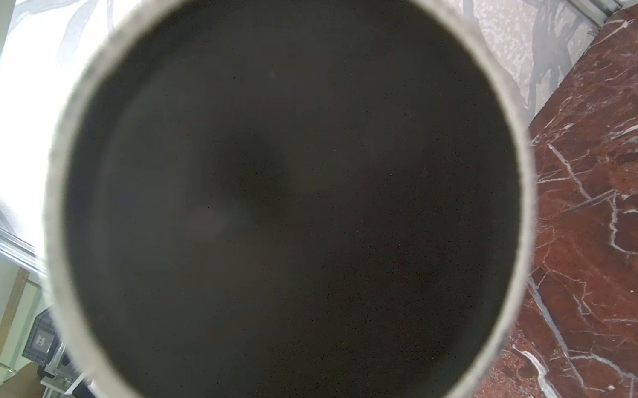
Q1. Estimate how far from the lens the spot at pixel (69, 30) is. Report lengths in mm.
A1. 566 mm

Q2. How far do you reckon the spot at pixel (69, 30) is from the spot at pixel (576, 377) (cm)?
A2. 91.6 cm

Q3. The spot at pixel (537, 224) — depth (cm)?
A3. 39.5 cm

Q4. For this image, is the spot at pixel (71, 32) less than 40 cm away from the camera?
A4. No

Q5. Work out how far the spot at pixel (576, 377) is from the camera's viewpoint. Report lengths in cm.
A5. 26.7 cm

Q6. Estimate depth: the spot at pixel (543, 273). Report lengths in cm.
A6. 35.1 cm

